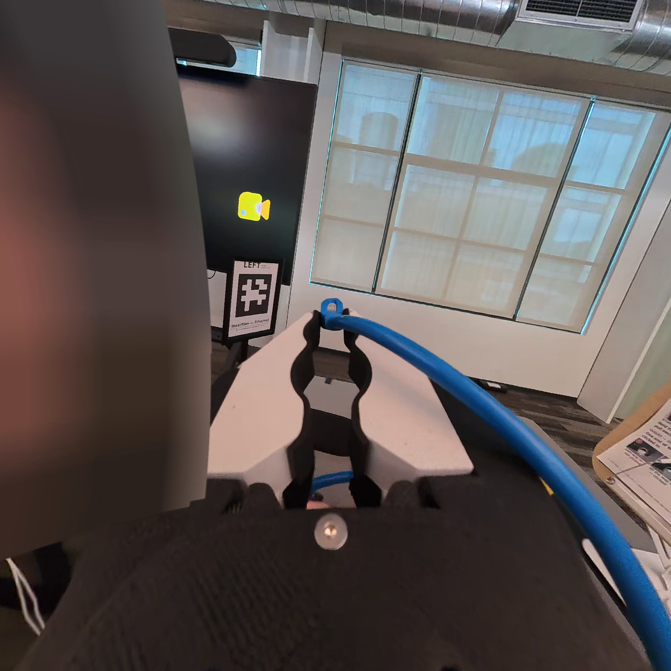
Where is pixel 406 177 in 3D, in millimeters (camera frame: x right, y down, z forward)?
(706, -1573, 2795)

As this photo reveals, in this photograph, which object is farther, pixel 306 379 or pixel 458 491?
pixel 306 379

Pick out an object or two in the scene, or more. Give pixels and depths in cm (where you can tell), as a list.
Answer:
- dark screen [247,174]: 147.0 cm
- window [490,196]
- blue cord [508,428]
- marker sign [252,297]: 99.9 cm

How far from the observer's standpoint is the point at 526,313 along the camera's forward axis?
9.884ft

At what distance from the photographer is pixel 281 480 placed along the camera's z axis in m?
0.072

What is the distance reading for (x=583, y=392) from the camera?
3056 mm

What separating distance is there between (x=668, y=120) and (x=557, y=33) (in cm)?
171.9

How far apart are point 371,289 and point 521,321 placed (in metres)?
1.644

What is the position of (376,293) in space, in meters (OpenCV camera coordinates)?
(0.448, -0.468, 3.100)

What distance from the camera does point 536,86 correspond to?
96.19 inches

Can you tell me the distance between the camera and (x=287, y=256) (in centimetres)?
156.0

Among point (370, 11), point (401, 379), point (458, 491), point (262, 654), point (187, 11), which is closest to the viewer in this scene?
point (262, 654)

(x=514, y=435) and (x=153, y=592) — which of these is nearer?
(x=153, y=592)

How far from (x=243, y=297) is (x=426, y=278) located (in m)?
2.484

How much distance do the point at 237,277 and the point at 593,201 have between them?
11.416ft

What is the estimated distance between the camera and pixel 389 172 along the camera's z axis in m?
2.794

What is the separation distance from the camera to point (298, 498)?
0.418 metres

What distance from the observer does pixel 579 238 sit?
2.784 metres
